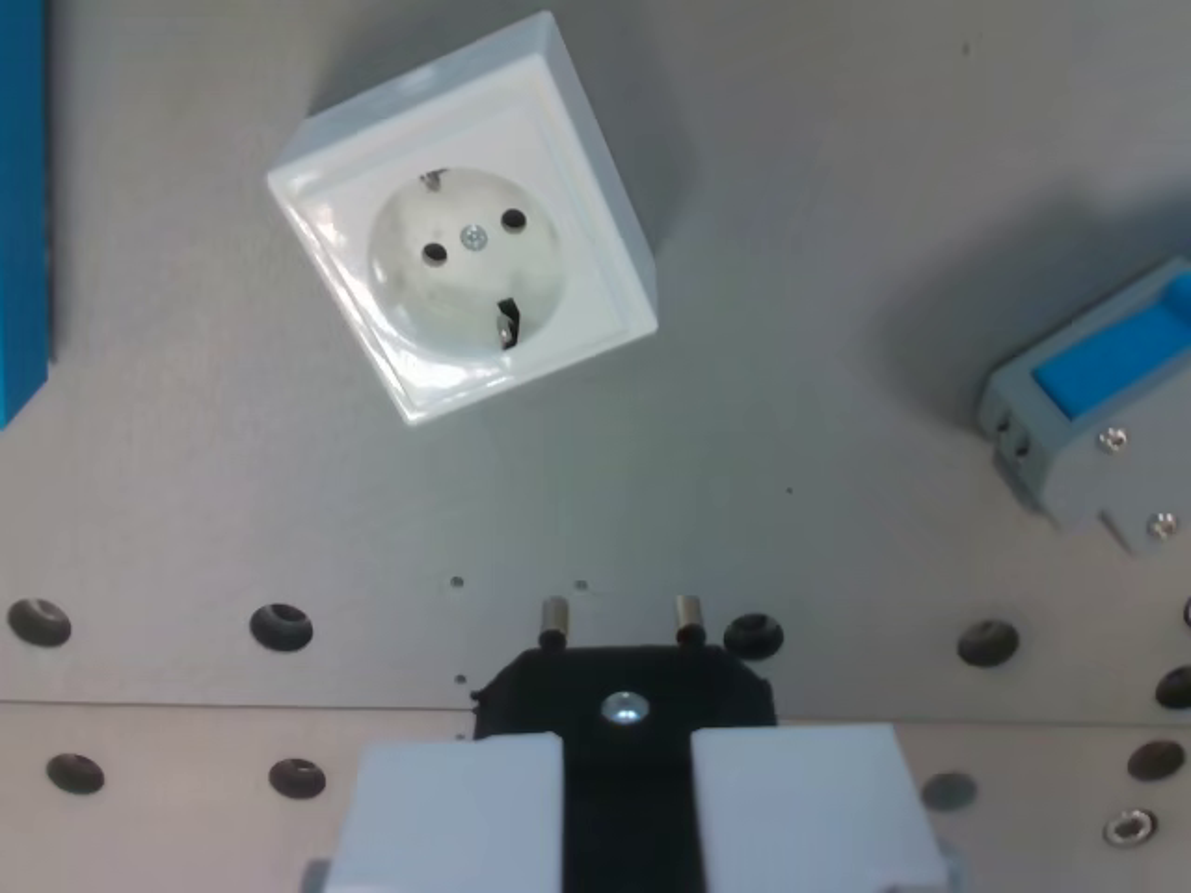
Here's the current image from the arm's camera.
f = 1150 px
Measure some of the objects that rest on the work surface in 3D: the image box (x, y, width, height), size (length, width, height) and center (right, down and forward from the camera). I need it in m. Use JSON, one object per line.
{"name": "white power socket", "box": [268, 13, 389, 411], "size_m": [0.060, 0.060, 0.051], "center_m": [-0.024, -0.051, 0.250]}

